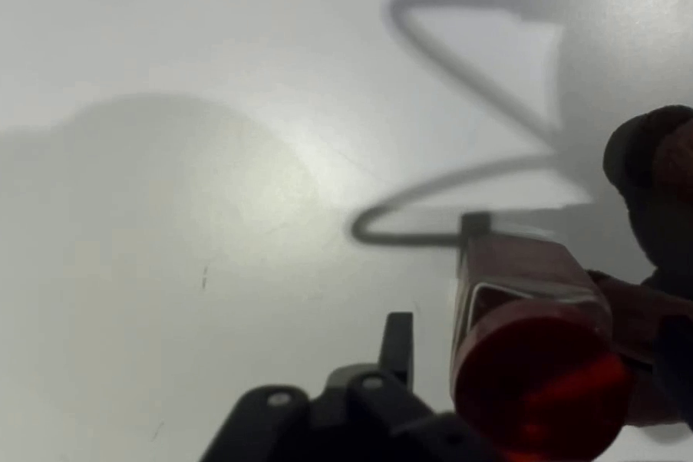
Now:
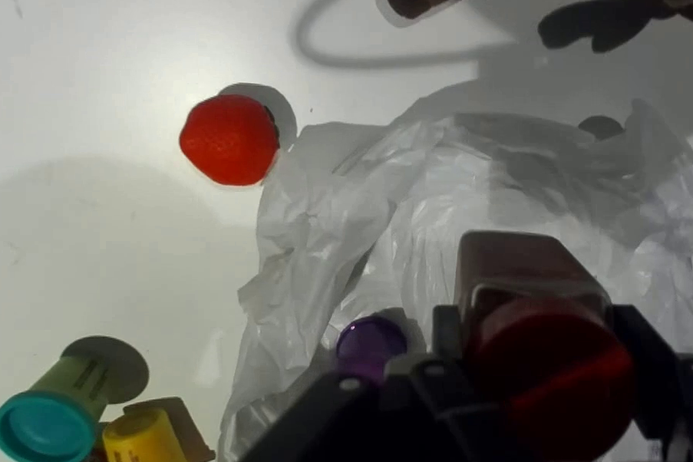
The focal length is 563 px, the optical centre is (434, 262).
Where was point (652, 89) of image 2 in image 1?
out of view
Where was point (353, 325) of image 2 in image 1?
out of view
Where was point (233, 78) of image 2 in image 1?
hidden
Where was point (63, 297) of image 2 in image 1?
out of view
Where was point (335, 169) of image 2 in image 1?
out of view
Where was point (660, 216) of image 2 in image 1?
out of view
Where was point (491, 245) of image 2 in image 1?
moved
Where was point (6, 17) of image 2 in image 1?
[188, 283]
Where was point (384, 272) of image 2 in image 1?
out of view
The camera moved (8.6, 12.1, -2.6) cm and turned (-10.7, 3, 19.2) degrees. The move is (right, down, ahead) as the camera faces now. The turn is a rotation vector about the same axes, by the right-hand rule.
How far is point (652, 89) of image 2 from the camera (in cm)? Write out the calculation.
In image 1: out of view, so can't triangulate
Depth by eye ≈ 32.9 cm
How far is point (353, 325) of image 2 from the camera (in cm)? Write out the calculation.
In image 1: out of view, so can't triangulate
Depth by eye ≈ 36.2 cm
